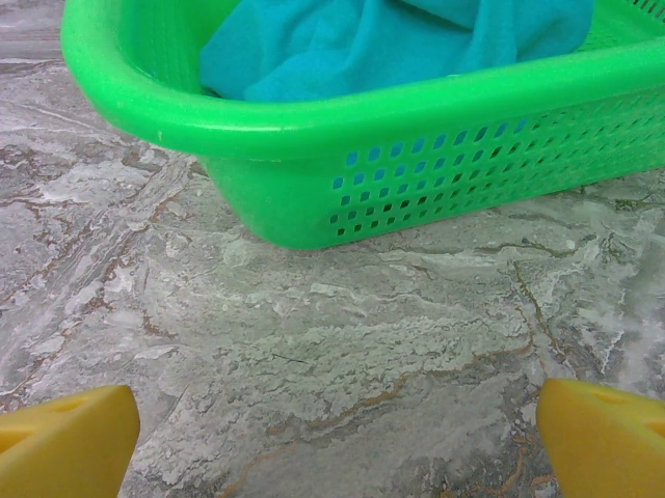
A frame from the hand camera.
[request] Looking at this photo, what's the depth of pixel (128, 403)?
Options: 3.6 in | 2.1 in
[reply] 3.6 in
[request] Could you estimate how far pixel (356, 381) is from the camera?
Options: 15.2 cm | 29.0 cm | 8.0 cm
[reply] 15.2 cm
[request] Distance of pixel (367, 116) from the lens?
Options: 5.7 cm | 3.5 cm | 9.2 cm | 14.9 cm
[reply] 9.2 cm
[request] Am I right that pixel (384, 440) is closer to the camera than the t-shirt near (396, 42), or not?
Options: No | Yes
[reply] Yes
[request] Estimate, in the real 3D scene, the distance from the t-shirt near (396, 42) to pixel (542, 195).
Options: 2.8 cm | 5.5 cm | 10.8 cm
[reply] 10.8 cm
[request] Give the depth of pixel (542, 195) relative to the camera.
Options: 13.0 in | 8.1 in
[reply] 8.1 in
